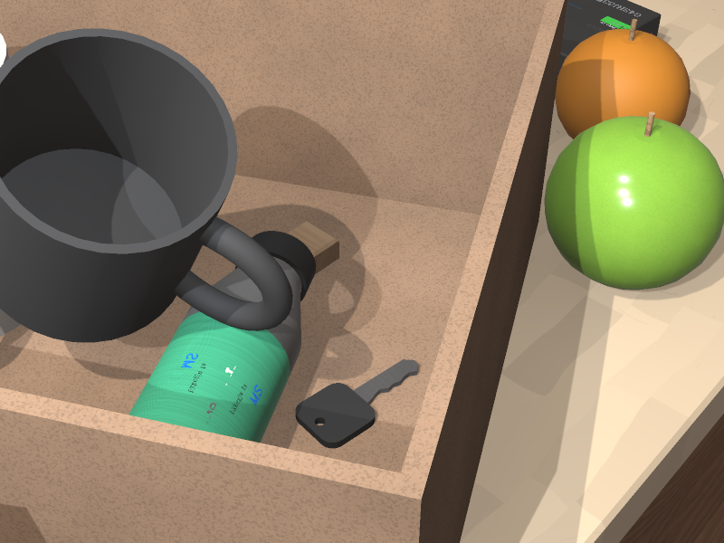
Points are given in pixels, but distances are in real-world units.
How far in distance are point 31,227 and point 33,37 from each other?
0.224m

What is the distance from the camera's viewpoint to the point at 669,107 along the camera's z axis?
0.518 m

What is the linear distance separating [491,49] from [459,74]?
1.9 centimetres

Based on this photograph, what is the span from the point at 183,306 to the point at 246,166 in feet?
0.308

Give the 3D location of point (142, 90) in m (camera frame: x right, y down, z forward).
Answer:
(-0.074, -0.061, 0.380)

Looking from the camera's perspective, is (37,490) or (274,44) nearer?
(37,490)

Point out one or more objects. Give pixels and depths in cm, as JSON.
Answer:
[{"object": "mug", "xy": [118, 179], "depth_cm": 41.8}]

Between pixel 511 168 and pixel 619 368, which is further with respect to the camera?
pixel 619 368

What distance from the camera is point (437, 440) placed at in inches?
10.23

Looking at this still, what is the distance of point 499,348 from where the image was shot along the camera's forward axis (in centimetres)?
40.6

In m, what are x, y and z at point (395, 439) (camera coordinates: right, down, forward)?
(0.012, 0.062, 0.413)

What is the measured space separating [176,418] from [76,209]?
0.310ft

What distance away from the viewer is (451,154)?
19.56 inches

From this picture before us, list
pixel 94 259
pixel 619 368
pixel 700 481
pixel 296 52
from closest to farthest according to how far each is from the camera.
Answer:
1. pixel 94 259
2. pixel 619 368
3. pixel 296 52
4. pixel 700 481

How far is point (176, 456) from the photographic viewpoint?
0.261 m

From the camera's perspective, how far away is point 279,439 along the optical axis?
0.413 m

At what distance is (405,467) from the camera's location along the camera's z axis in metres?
0.254

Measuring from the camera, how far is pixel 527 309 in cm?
47.0
